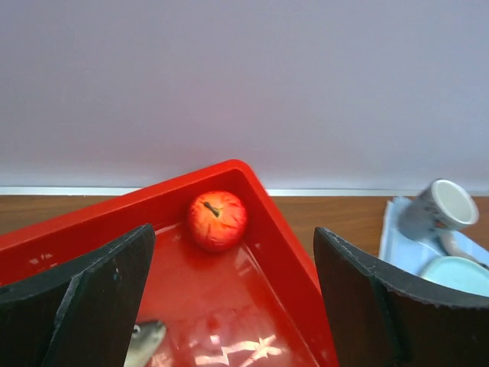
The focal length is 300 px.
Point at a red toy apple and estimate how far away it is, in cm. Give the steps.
Location: (218, 217)
Endpoints: (208, 192), (227, 248)
Size in pixels = √((227 - 208)² + (248 - 192)²) = 59 px
True size ≈ 6.4 cm
Distance = focal length · true size / size in pixels = 300 · 6.4 / 59 = 32.5 cm
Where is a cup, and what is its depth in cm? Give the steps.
Location: (444, 208)
Endpoints: (427, 187), (443, 234)
Size in pixels = √((443 - 427)² + (234 - 187)²) = 50 px
True size ≈ 6.8 cm
Distance = focal length · true size / size in pixels = 300 · 6.8 / 50 = 40.8 cm
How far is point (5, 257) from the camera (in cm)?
23.0
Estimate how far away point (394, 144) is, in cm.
41.1
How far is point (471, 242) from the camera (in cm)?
49.6
